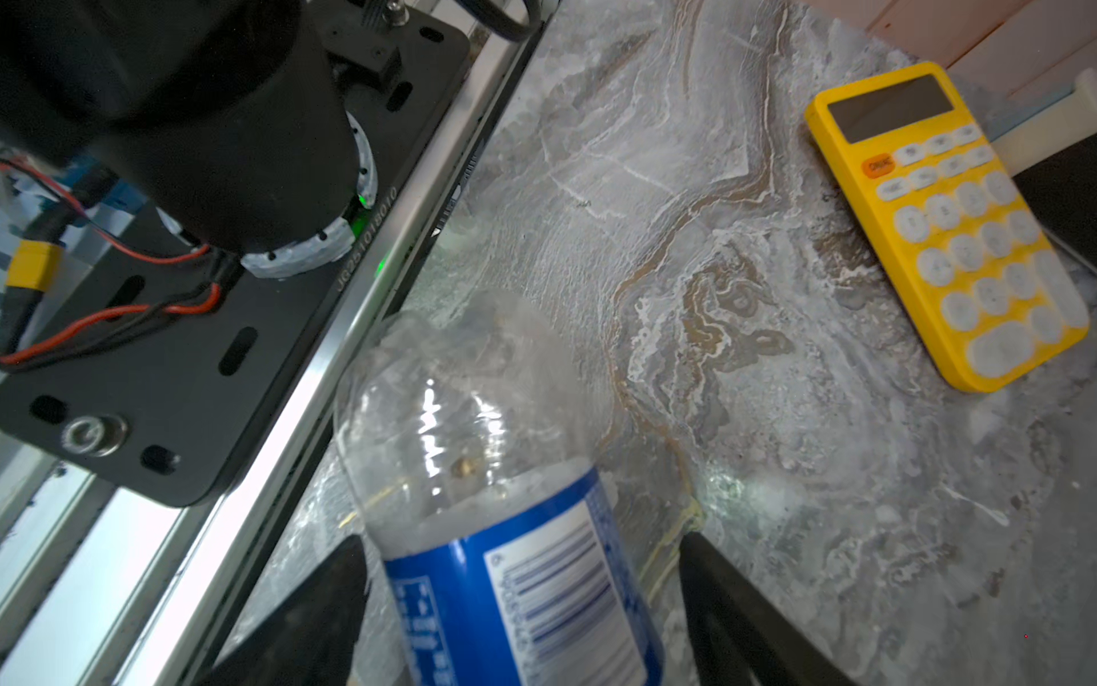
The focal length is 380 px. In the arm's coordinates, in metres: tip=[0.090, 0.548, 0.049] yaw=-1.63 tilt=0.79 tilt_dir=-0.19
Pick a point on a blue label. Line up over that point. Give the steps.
Blue label: pixel (457, 594)
Going straight down, the gripper lands at: (516, 555)
Error right in the picture ≈ -0.014 m
Error up in the picture ≈ -0.003 m
Picture right, in the arm's axes = (cos(yaw), sin(yaw)) = (cos(-1.63), sin(-1.63)) = (-0.059, -0.998)
Picture up, in the arm's axes = (-sin(yaw), cos(yaw)) = (0.998, -0.059)
Move = error right × picture right + error up × picture up = -0.014 × (-0.059, -0.998) + (-0.003) × (0.998, -0.059) = (-0.002, 0.014) m
Target = tip + move = (0.090, 0.548) + (-0.002, 0.014) = (0.088, 0.562) m
Length of the move = √((-0.002)² + 0.014²) = 0.014 m
Lined up already (within 0.02 m)? 0.014 < 0.02, so yes
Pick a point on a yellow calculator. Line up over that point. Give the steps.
Yellow calculator: pixel (949, 233)
Going straight down, the gripper lands at: (516, 555)
Error right in the picture ≈ 0.196 m
Error up in the picture ≈ 0.111 m
Picture right, in the arm's axes = (cos(yaw), sin(yaw)) = (cos(-1.63), sin(-1.63)) = (-0.059, -0.998)
Picture up, in the arm's axes = (-sin(yaw), cos(yaw)) = (0.998, -0.059)
Move = error right × picture right + error up × picture up = 0.196 × (-0.059, -0.998) + 0.111 × (0.998, -0.059) = (0.099, -0.202) m
Target = tip + move = (0.090, 0.548) + (0.099, -0.202) = (0.189, 0.346) m
Length of the move = √(0.099² + (-0.202)²) = 0.225 m
Lined up already (within 0.02 m)? 0.225 ≥ 0.02, so no
